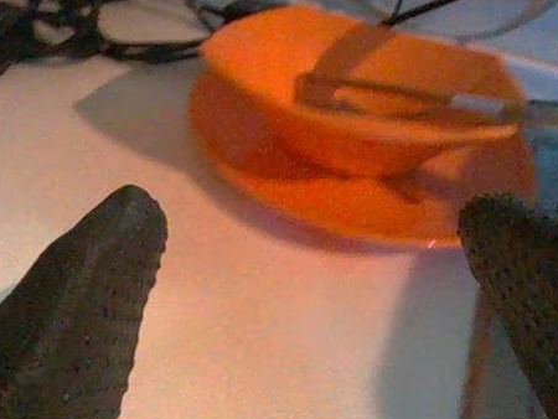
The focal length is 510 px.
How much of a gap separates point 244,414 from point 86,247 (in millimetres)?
120

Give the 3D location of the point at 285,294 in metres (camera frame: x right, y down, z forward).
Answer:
(0.003, 0.037, 0.221)

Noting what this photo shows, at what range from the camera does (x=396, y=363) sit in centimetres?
19.9

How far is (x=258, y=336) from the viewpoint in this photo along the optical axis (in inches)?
7.90

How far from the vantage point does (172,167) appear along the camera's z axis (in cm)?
28.6

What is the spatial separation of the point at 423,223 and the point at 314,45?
0.165 metres

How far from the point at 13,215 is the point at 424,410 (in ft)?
0.658

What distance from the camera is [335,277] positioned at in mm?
234

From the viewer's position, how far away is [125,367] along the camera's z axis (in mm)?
81

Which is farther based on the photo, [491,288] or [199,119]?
[199,119]

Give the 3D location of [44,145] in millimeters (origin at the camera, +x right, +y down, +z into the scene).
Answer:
(-138, -37, 292)

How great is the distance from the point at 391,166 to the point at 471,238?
0.191m

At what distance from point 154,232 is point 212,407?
0.102 metres

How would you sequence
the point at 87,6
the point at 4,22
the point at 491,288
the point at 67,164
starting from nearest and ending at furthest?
the point at 491,288
the point at 67,164
the point at 4,22
the point at 87,6

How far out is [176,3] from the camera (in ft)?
1.753

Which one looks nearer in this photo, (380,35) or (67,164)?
(67,164)

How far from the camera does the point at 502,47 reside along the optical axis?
0.435 metres

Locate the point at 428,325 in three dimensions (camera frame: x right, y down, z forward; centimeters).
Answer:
(6.4, 4.9, 21.8)

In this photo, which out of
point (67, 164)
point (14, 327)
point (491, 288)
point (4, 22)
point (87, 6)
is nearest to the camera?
point (14, 327)

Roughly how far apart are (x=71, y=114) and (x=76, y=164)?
61 mm

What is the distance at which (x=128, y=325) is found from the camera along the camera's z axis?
3.23 inches

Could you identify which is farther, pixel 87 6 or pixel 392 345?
pixel 87 6

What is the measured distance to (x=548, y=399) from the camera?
7.7cm
